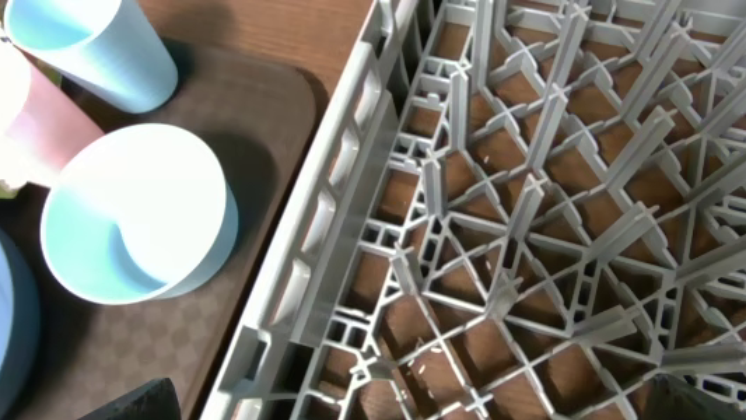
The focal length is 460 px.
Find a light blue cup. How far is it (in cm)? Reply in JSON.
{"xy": [140, 214], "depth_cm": 32.8}
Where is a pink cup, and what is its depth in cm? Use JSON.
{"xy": [28, 121], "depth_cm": 27.2}
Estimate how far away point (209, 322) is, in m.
0.30
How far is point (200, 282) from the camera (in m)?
0.29
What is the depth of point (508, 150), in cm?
31.8
